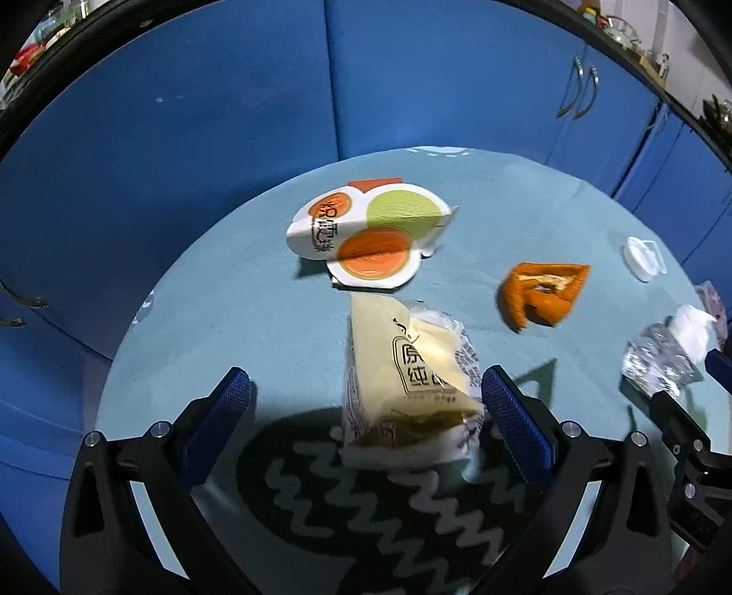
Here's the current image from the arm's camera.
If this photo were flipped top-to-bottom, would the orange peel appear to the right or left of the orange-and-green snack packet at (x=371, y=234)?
right
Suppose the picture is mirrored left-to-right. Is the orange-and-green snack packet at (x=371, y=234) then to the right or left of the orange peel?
right
